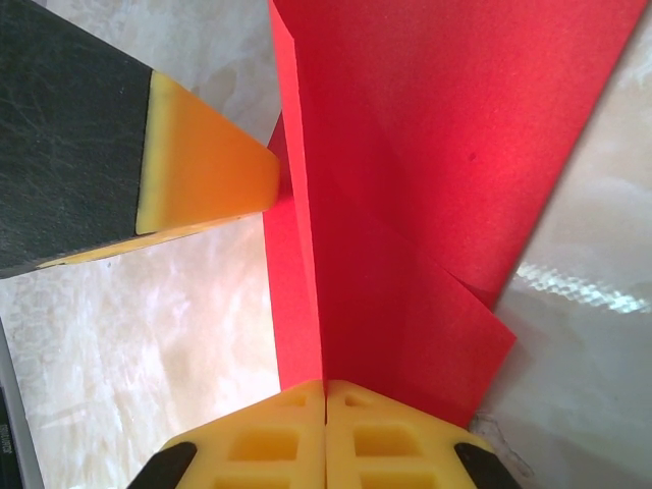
Quick one: gripper-relative move to the plane near [428, 164], all three components?
Options: 2.3 cm right, 4.9 cm up, 2.4 cm forward | 2.3 cm right, 4.9 cm down, 2.4 cm forward | 2.3 cm left, 4.9 cm down, 2.4 cm forward | 2.3 cm left, 4.9 cm up, 2.4 cm forward

2.3 cm right, 4.9 cm up, 2.4 cm forward

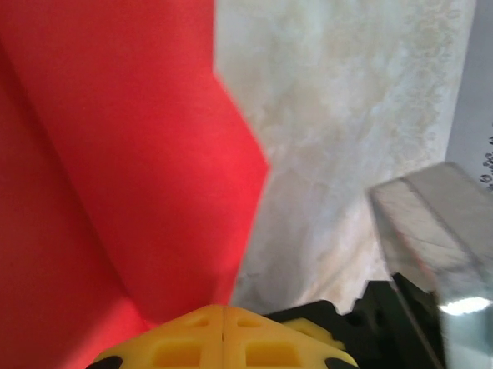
Quick one: gripper-relative move to the red sheet near [118, 166], all three components?
Options: 2.7 cm right, 4.4 cm down, 1.0 cm forward | 2.7 cm left, 4.4 cm down, 1.0 cm forward | 2.7 cm right, 4.4 cm up, 1.0 cm forward | 2.7 cm left, 4.4 cm up, 1.0 cm forward

2.7 cm left, 4.4 cm up, 1.0 cm forward

